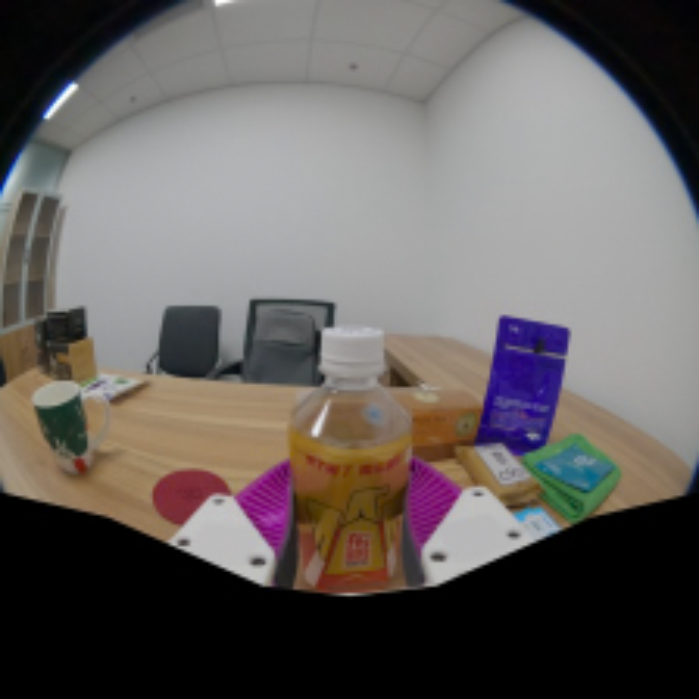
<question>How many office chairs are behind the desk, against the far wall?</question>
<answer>Two chairs.</answer>
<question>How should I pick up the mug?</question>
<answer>Hold it by its handle and keep it upright.</answer>
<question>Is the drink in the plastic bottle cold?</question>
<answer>I can't tell how cold the drink is from a photo.</answer>
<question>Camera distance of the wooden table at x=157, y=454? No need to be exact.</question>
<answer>10in</answer>
